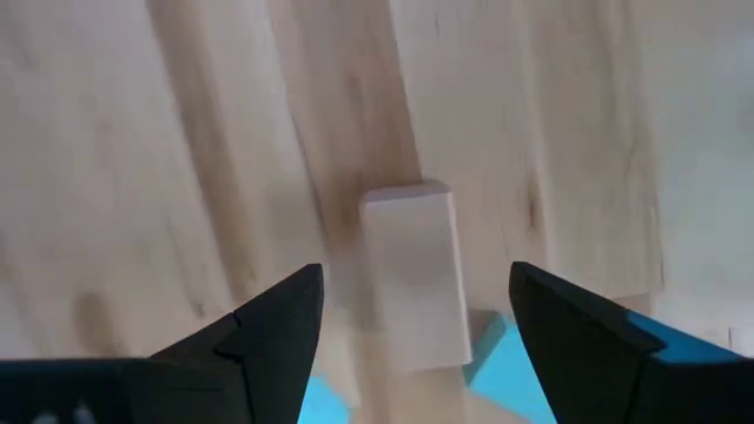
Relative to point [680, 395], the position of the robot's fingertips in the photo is higher.
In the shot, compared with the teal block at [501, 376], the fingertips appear higher.
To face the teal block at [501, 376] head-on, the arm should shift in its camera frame down.
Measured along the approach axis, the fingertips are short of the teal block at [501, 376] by 2.1 centimeters.
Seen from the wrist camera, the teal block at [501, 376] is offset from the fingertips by 3.5 centimeters right.
